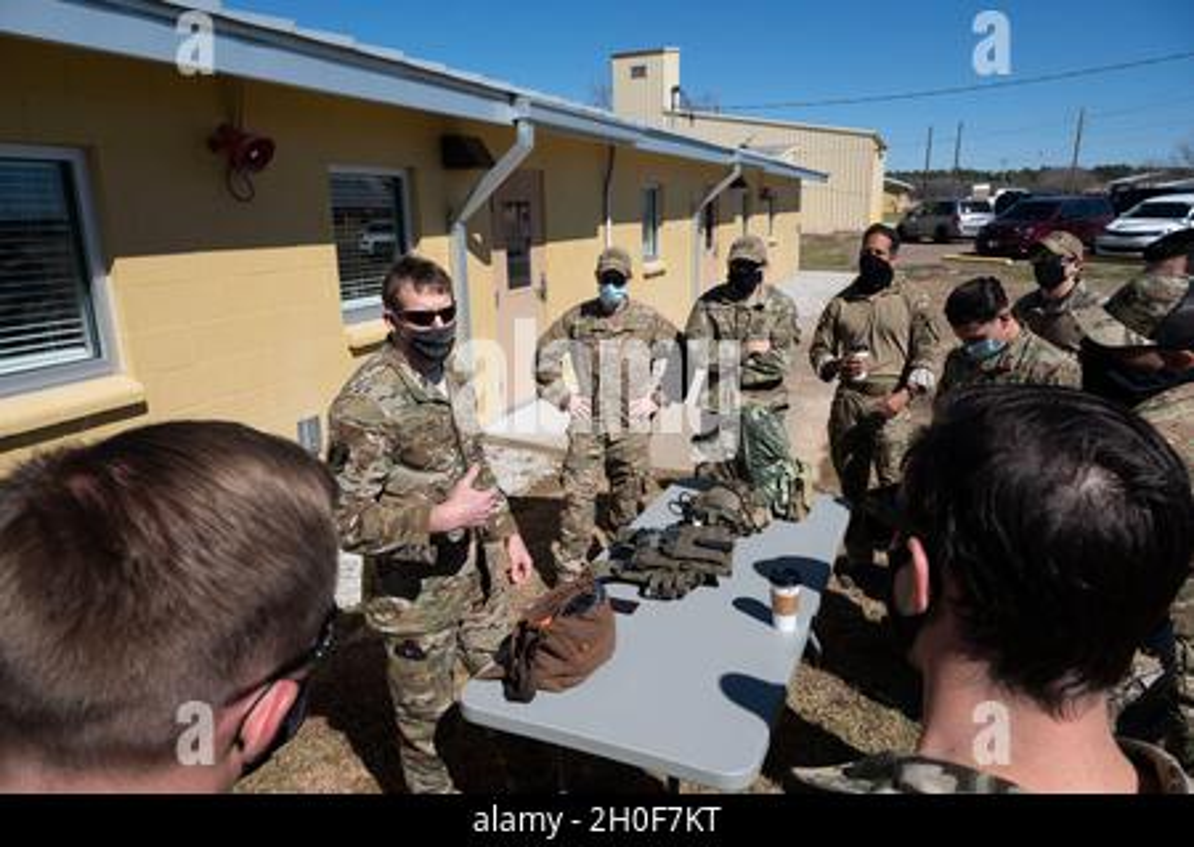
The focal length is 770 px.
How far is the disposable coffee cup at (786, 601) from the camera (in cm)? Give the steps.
Endpoints: (786, 569), (786, 632)
Real size ≈ 22.2 cm
Apparent size = 632 - 569 = 63 px
Depth = focal length × real size / apparent size = 770 × 22.2 / 63 = 271.3 cm
